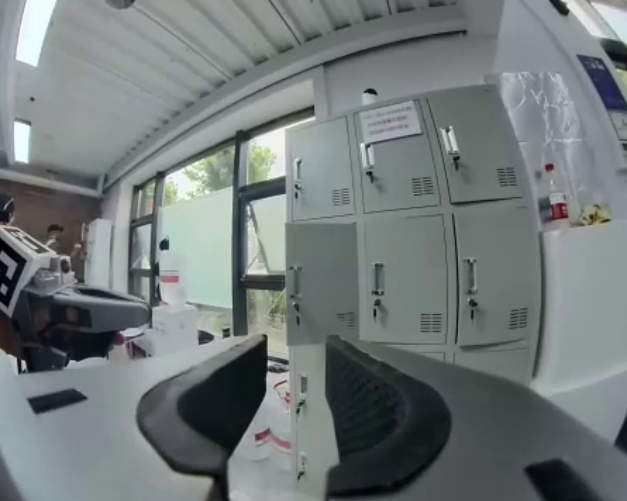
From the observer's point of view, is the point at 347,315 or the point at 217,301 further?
the point at 217,301

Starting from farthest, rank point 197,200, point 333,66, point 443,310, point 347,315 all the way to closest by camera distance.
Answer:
point 197,200, point 333,66, point 347,315, point 443,310

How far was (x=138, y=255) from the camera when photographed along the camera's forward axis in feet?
9.658

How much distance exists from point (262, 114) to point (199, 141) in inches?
35.25

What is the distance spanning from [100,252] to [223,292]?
2.563m

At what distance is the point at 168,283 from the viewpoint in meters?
1.556

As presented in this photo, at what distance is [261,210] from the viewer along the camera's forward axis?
6.395 ft

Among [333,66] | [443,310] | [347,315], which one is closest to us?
[443,310]

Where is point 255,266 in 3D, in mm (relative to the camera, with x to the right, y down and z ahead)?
(-546, 159, 1969)

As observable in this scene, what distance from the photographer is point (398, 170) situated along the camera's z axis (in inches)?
27.68

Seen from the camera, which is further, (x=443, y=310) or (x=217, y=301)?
(x=217, y=301)

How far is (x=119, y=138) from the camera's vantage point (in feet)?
6.657

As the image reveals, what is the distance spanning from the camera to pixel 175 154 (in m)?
2.242

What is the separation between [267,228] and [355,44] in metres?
1.682

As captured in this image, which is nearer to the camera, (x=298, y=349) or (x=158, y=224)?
(x=298, y=349)

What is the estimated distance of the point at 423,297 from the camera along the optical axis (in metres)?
0.660

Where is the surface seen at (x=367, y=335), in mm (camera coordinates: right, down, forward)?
(190, 301, 728)

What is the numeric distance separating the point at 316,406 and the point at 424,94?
1309 millimetres

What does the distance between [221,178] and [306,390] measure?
2.183m

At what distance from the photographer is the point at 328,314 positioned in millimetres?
735

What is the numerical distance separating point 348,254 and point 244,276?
138.0cm

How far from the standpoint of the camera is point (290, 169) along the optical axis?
880 millimetres

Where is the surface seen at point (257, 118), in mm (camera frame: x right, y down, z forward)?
(-536, -1289, 1803)
